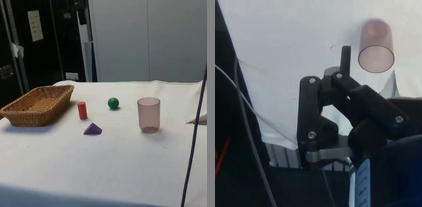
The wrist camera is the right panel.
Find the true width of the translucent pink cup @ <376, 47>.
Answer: 6.2 centimeters
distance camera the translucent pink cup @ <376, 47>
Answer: 52.9 centimeters
